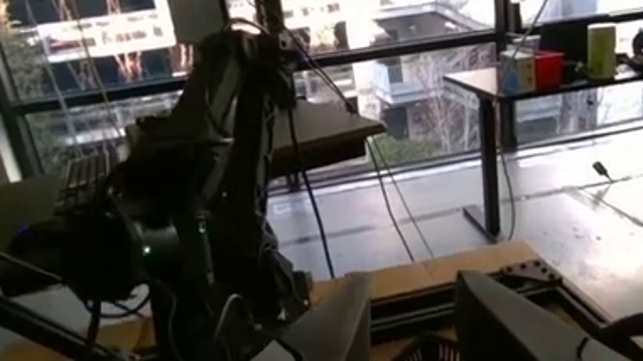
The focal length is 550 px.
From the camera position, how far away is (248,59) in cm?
63.9

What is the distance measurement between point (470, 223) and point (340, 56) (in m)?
1.380

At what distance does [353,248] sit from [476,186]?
1042 millimetres

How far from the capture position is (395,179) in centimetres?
382.2

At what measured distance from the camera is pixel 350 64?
11.694 feet

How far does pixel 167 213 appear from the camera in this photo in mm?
472

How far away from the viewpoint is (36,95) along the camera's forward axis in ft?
11.450

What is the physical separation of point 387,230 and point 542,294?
2408 mm

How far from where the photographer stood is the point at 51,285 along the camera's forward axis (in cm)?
90.3

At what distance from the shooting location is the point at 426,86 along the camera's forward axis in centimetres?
362.1

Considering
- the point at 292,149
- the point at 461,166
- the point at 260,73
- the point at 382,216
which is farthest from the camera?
the point at 461,166

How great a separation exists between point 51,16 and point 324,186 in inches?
77.67

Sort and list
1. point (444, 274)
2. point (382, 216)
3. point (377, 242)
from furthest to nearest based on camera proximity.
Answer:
1. point (382, 216)
2. point (377, 242)
3. point (444, 274)

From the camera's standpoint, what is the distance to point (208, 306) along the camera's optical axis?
470 mm

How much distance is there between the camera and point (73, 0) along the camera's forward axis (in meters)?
3.360

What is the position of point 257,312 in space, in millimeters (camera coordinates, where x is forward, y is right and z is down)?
(626, -71, 151)

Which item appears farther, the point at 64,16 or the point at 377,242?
the point at 64,16

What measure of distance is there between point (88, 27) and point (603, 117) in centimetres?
340.6

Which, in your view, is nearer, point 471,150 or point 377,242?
point 377,242

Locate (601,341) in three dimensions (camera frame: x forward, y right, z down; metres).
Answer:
(0.567, 0.306, 0.176)

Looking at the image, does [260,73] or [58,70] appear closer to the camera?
[260,73]

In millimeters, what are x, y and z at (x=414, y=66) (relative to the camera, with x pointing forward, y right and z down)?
(3584, 618, -749)

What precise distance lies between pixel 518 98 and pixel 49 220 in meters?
1.841
